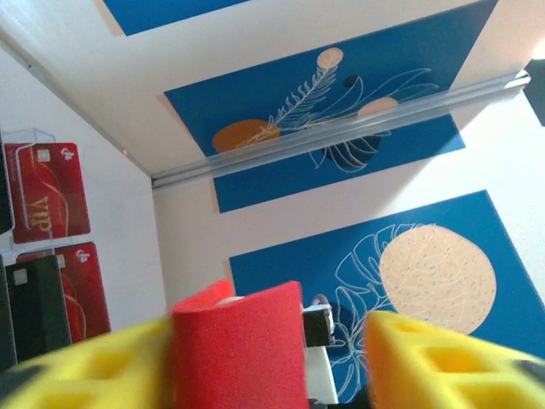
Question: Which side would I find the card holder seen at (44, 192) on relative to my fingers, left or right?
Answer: Left

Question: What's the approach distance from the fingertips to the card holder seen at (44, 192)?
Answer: 185 mm

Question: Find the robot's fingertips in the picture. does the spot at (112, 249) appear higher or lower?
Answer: Higher

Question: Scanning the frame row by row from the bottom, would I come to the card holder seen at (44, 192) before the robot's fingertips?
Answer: No

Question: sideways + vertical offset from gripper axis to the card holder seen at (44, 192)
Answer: Left 195 mm, then down 40 mm

